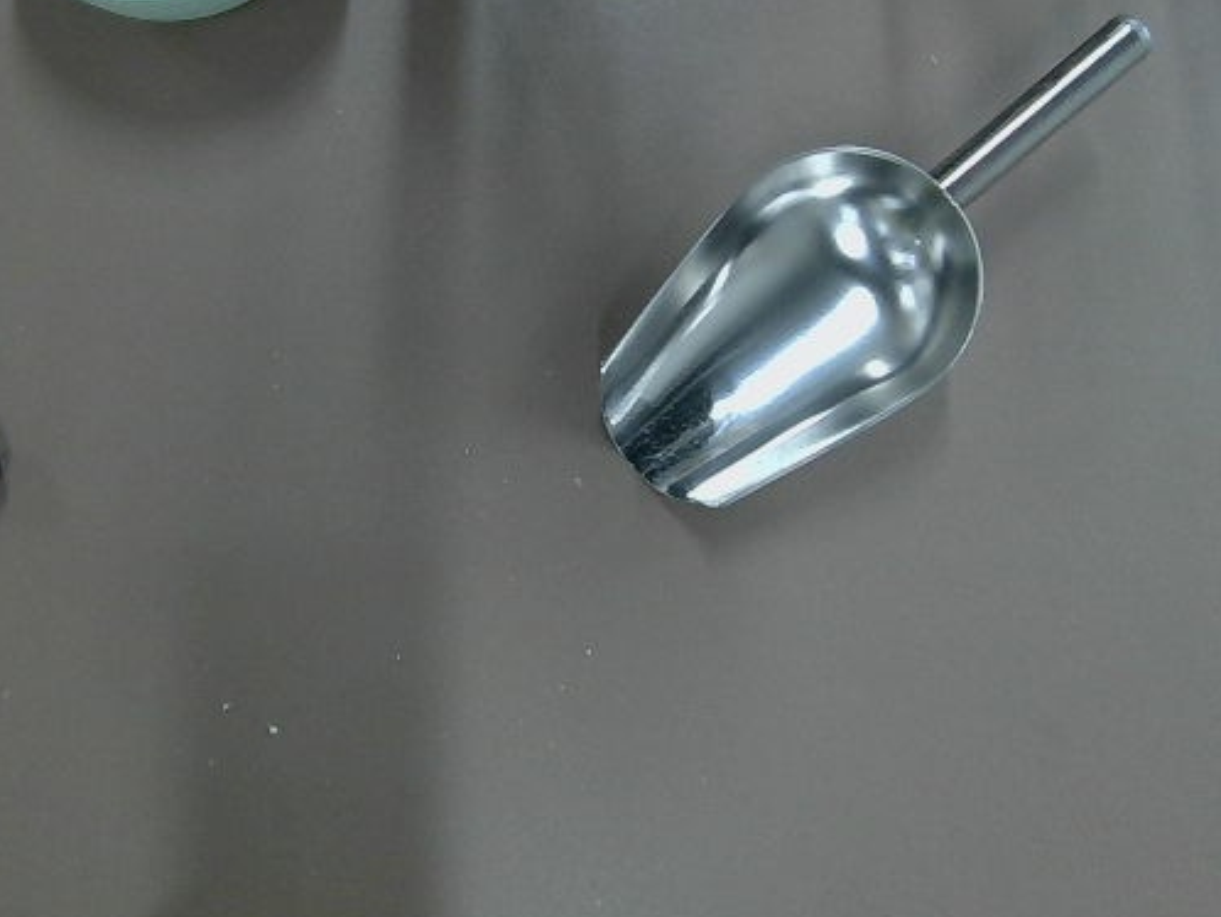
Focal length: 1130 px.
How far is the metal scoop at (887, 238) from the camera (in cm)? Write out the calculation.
Actual size ~ 22.8 cm
Endpoints: (647, 480), (1085, 41)
Apparent size = sqrt((1085 - 647)**2 + (480 - 41)**2) = 620 px
Distance from the camera = focal length * actual size / apparent size = 1130 * 22.8 / 620 = 41.6 cm
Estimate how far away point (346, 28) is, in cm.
46.3
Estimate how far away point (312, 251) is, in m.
0.45
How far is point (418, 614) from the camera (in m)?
0.42
